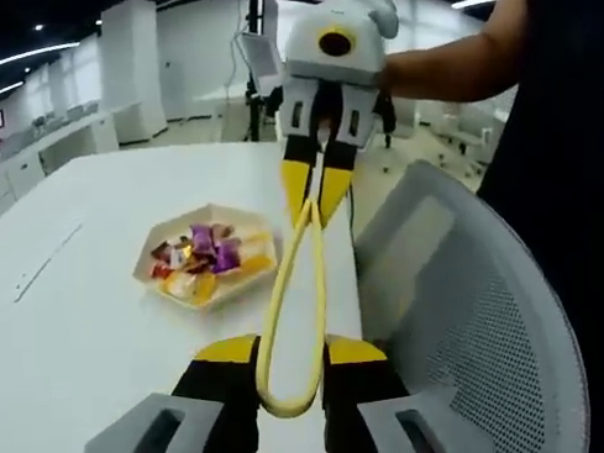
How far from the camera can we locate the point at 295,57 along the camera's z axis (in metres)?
0.175

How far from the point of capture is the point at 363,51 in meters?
0.160

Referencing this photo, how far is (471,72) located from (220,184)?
0.539m

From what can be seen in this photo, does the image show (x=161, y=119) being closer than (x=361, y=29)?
No

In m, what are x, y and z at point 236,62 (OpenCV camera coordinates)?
(-1.083, -2.823, 3.738)

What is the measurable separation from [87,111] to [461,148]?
5.753 m

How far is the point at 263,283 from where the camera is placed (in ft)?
1.108

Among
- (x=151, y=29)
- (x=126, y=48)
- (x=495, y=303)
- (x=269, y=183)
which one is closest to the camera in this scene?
(x=495, y=303)

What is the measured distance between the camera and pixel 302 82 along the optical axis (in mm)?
197

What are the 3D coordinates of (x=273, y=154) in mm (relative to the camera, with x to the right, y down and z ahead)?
(-80, -205, 725)

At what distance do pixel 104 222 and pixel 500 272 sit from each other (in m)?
0.656

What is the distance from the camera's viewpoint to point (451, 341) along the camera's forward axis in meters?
0.210

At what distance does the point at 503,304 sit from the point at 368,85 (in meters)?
0.226

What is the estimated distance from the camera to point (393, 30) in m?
0.158

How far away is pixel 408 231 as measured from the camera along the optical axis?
31.7 centimetres

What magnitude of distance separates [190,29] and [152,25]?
731 millimetres

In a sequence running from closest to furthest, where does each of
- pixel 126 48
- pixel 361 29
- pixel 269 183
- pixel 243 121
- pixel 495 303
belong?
pixel 361 29 < pixel 495 303 < pixel 269 183 < pixel 243 121 < pixel 126 48

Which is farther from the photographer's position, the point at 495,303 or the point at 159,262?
the point at 159,262

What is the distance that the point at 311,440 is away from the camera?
177mm

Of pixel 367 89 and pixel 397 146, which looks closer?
pixel 367 89

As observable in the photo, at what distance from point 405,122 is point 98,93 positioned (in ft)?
16.416

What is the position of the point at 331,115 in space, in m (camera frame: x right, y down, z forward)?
(0.029, -0.104, 0.229)

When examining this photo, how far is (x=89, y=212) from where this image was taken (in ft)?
1.554
